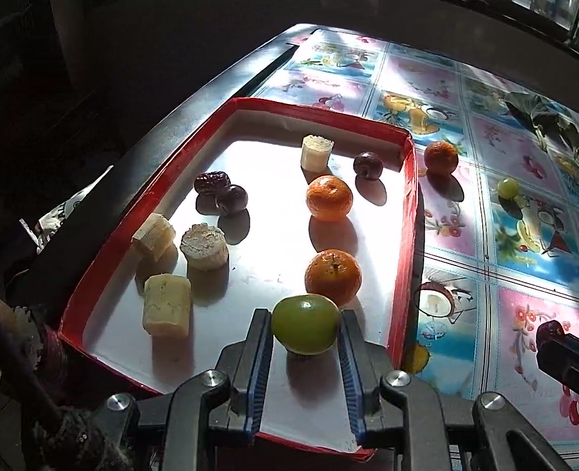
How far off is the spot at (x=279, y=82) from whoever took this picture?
Roughly 16.9 inches
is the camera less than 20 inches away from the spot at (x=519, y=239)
Yes
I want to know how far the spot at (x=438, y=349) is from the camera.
Roughly 7.5 inches
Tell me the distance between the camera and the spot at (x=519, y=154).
Roughly 13.4 inches
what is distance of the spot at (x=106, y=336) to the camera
Roughly 7.5 inches
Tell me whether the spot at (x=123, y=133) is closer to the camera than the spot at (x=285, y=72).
No
